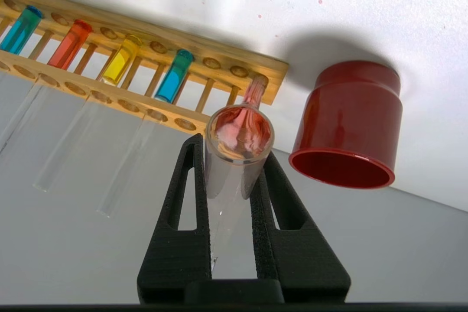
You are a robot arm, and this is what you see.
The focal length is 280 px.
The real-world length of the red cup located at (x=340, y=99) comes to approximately 113 mm.
